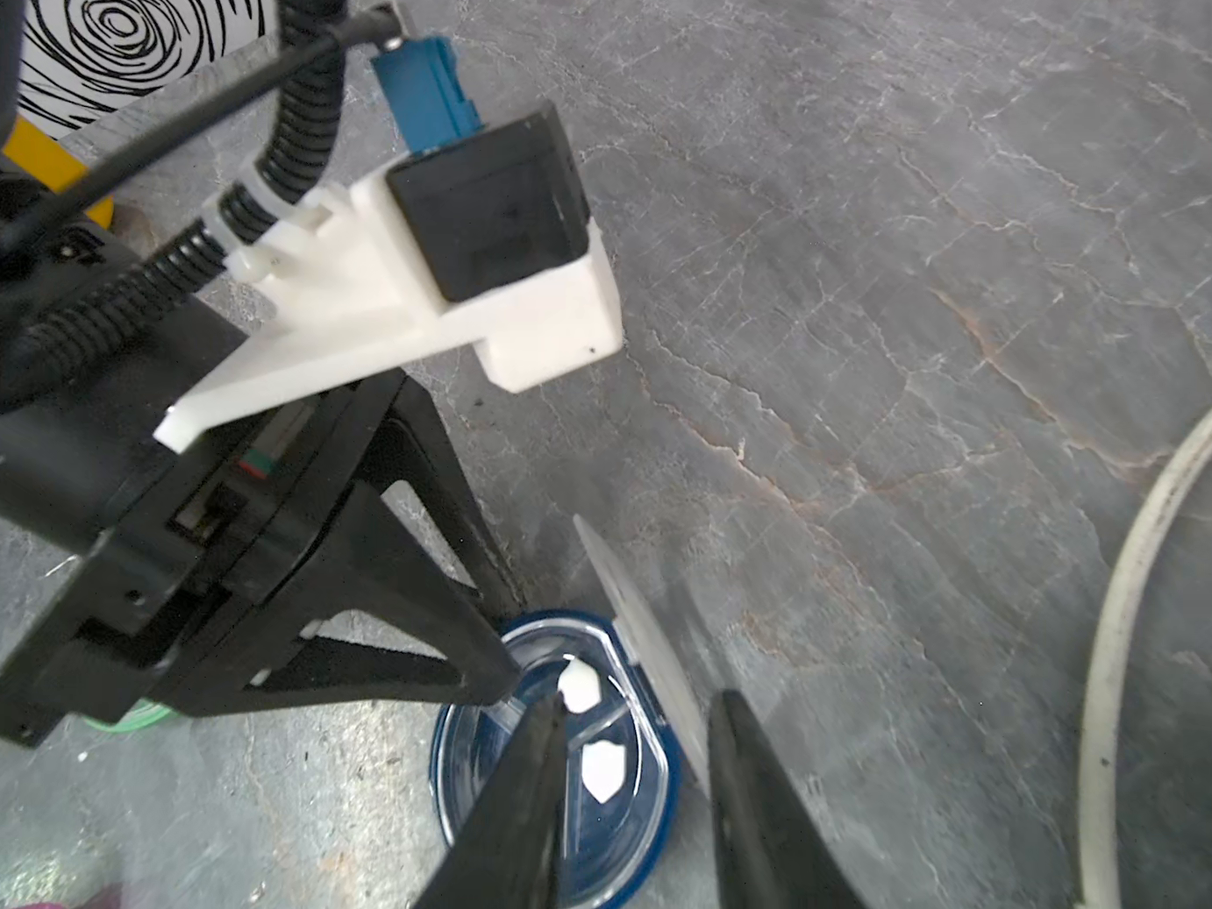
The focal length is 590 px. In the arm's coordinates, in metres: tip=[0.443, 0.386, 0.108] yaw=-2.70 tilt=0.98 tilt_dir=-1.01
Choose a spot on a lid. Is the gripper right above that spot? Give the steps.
Lid: pixel (623, 778)
Going straight down, the gripper lands at: (691, 725)
Gap right in the picture ≈ -0.019 m
Gap up in the picture ≈ -0.012 m
Picture right, in the arm's axes = (cos(yaw), sin(yaw)) = (cos(-2.70), sin(-2.70)) = (-0.904, -0.427)
Picture up, in the arm's axes = (-sin(yaw), cos(yaw)) = (0.427, -0.904)
Move = gap right × picture right + gap up × picture up = -0.019 × (-0.904, -0.427) + (-0.012) × (0.427, -0.904) = (0.012, 0.019) m
New position = tip + move = (0.443, 0.386) + (0.012, 0.019) = (0.455, 0.405) m
Distance to move = √(0.012² + 0.019²) = 0.022 m
Lined up (within 0.02 m)? 0.022 ≥ 0.02, so no
